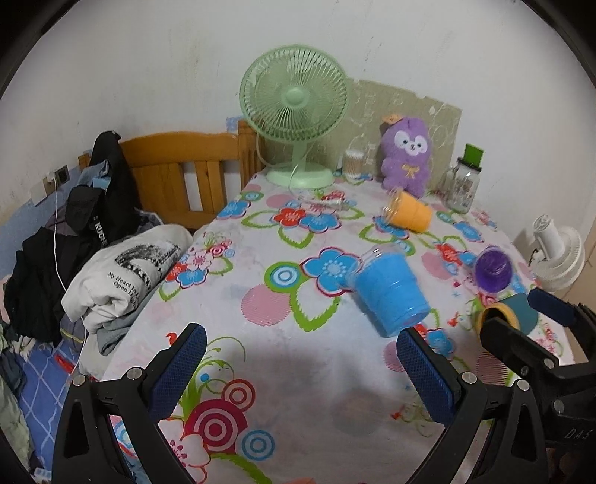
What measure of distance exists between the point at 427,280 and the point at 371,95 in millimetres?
511

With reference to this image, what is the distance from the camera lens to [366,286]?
0.228m

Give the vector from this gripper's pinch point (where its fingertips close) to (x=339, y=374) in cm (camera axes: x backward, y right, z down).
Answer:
(-6.4, 3.7, 7.3)

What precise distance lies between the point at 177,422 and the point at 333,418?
0.137 meters

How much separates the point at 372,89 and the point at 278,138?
1.053ft

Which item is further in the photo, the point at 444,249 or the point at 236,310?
the point at 444,249

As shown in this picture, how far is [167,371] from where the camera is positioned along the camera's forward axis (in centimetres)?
6.8

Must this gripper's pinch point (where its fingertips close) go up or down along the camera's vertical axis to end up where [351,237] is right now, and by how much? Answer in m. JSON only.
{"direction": "up", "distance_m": 0.071}

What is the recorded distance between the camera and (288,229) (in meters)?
0.376

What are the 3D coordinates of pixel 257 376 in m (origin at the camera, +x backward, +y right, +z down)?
(-0.189, -0.039, 0.107)

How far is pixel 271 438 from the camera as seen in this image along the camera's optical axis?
0.474 feet

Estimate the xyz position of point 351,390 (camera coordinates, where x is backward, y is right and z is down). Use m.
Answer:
(-0.181, 0.047, 0.119)

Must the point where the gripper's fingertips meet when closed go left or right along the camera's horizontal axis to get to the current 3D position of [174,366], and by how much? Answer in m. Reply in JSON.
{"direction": "left", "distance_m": 0.050}

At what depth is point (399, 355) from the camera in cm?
10.4

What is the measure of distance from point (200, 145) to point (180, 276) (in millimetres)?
514

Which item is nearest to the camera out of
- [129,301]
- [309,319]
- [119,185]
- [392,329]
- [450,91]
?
[392,329]

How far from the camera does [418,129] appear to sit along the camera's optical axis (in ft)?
1.575

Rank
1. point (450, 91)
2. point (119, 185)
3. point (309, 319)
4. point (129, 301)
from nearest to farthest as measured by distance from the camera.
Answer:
point (309, 319), point (129, 301), point (450, 91), point (119, 185)

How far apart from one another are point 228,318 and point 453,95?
2.495 ft

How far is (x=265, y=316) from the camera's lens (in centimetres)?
24.3

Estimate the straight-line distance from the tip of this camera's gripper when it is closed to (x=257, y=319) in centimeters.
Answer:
12.1

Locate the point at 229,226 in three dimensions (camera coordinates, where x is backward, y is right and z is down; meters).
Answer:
(-0.379, -0.122, -0.058)

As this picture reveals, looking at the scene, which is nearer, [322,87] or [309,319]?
[309,319]

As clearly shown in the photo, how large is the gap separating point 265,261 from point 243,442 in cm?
22.7

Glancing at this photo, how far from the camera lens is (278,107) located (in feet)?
1.194

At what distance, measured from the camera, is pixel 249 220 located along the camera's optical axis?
0.396 metres

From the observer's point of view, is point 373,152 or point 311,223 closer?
point 311,223
